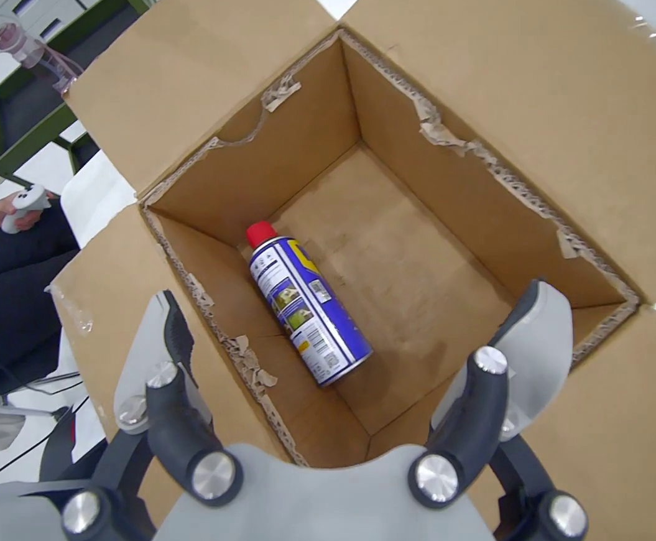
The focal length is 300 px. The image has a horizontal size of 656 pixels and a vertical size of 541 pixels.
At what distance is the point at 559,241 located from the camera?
0.18 meters

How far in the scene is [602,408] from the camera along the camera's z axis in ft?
0.49

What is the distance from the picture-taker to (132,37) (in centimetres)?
24.4

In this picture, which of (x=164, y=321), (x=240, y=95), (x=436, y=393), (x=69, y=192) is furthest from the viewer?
(x=69, y=192)

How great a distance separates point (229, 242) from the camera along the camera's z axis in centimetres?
38.4

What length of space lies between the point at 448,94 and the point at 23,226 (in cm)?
79.9

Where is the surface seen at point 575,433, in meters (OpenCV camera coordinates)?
(0.139, 0.092, 0.151)

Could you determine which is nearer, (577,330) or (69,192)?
(577,330)

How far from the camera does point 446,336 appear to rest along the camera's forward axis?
12.63 inches

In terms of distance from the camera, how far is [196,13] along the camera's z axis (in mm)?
240

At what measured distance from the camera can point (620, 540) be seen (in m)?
0.13

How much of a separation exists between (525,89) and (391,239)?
0.20m

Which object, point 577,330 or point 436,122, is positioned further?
point 436,122

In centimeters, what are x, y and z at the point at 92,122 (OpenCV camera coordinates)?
(-20.6, -12.9, 25.3)

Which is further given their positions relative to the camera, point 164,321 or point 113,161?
point 113,161

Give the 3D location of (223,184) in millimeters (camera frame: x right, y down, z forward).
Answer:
(-106, -86, 301)

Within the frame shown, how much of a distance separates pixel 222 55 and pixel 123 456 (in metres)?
0.28

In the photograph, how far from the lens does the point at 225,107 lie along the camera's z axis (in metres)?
0.25

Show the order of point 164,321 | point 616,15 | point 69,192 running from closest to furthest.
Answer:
1. point 164,321
2. point 616,15
3. point 69,192

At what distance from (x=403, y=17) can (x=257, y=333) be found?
0.29m

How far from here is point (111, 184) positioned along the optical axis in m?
0.48

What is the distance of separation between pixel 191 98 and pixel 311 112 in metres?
0.11

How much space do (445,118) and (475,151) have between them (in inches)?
1.36
